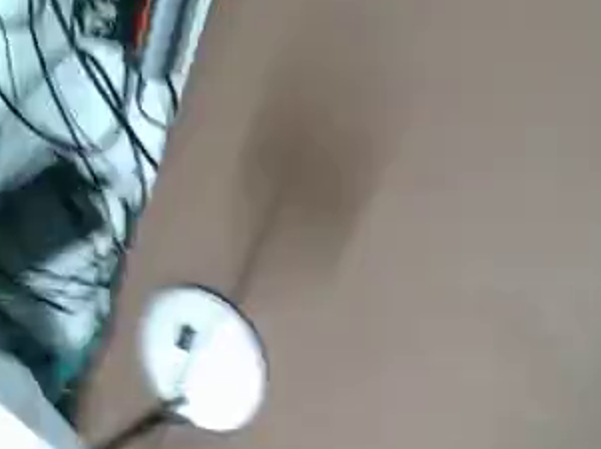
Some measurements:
- Checking: how far is the point at (366, 192) from my camera right now, in centimeters? Tell me briefly.
- 59.1 cm from the camera.
- Please tell me the depth of the point at (390, 2) as seen from the camera. Answer in centimeters. Tell me briefly.
- Somewhere near 54.3 cm.
- Checking: how far is the point at (120, 442) from my camera right now, in centimeters? Tell me briefly.
- Depth: 83.8 cm.
- Depth estimate for the point at (504, 184), please. Answer in centimeters. Tell me briefly.
- Somewhere near 52.6 cm.
